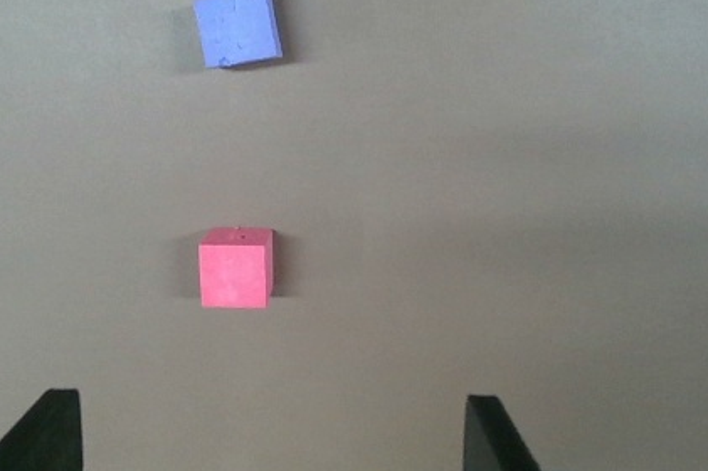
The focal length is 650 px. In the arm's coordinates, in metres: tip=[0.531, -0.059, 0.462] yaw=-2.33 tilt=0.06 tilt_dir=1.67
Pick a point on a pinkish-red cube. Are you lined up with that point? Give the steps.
Pinkish-red cube: pixel (232, 254)
Spot straight below the gripper: (324, 184)
Gap right in the picture ≈ -0.082 m
Gap up in the picture ≈ -0.054 m
Picture right, in the arm's axes = (cos(yaw), sin(yaw)) = (cos(-2.33), sin(-2.33)) = (-0.688, -0.725)
Picture up, in the arm's axes = (-sin(yaw), cos(yaw)) = (0.725, -0.688)
Move = gap right × picture right + gap up × picture up = -0.082 × (-0.688, -0.725) + (-0.054) × (0.725, -0.688) = (0.017, 0.097) m
Target = tip + move = (0.531, -0.059) + (0.017, 0.097) = (0.548, 0.038) m
Distance to move = √(0.017² + 0.097²) = 0.098 m
Lined up (within 0.02 m)? 0.098 ≥ 0.02, so no
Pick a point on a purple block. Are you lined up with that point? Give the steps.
Purple block: pixel (236, 19)
Spot straight below the gripper: (324, 184)
Gap right in the picture ≈ -0.070 m
Gap up in the picture ≈ 0.149 m
Picture right, in the arm's axes = (cos(yaw), sin(yaw)) = (cos(-2.33), sin(-2.33)) = (-0.688, -0.725)
Picture up, in the arm's axes = (-sin(yaw), cos(yaw)) = (0.725, -0.688)
Move = gap right × picture right + gap up × picture up = -0.070 × (-0.688, -0.725) + 0.149 × (0.725, -0.688) = (0.156, -0.052) m
Target = tip + move = (0.531, -0.059) + (0.156, -0.052) = (0.687, -0.111) m
Distance to move = √(0.156² + (-0.052)²) = 0.164 m
Lined up (within 0.02 m)? 0.164 ≥ 0.02, so no
